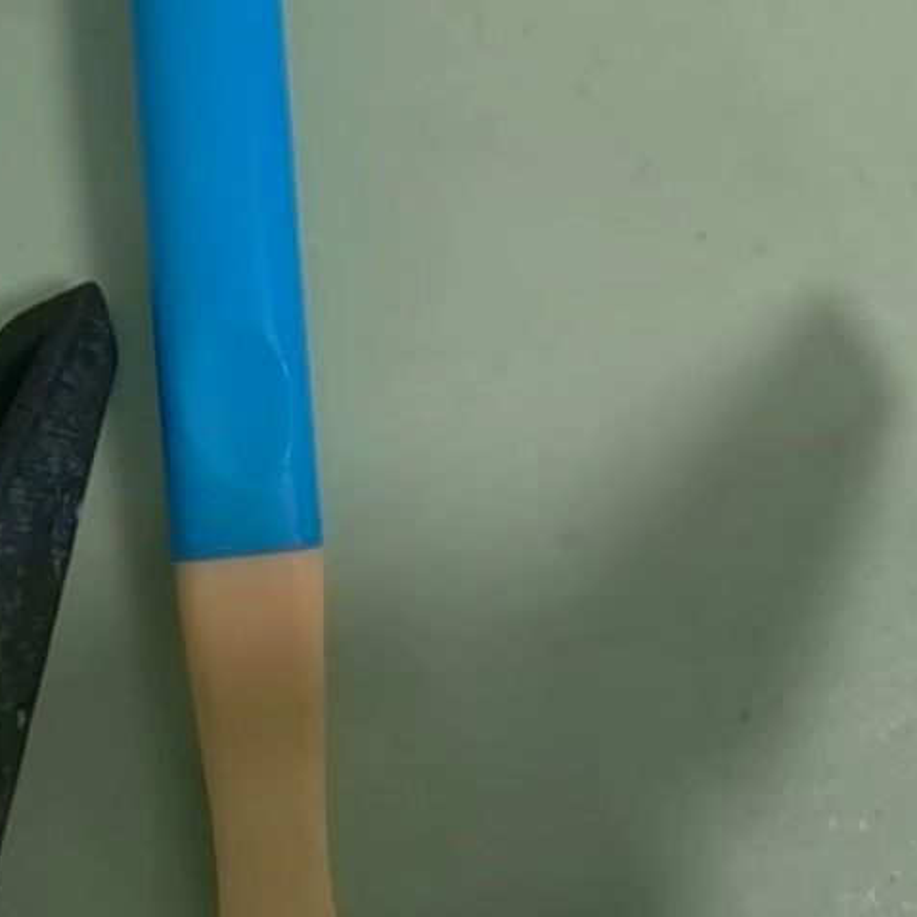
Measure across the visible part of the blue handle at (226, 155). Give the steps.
Real span ≈ 1.4 cm
Endpoints: (143, 162), (292, 151)
Apparent span = √((292 − 143)² + (162 − 151)²) = 149 px
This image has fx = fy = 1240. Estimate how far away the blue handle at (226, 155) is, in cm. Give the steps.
Depth = focal length × real span ÷ apparent span = 1240 × 1.4 ÷ 149 = 11.7 cm
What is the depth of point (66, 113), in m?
0.131
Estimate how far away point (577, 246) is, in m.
0.140
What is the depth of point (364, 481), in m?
0.133
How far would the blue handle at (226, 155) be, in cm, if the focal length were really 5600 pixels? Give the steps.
Depth = focal length × real span ÷ apparent span = 5600 × 1.4 ÷ 149 = 52.6 cm
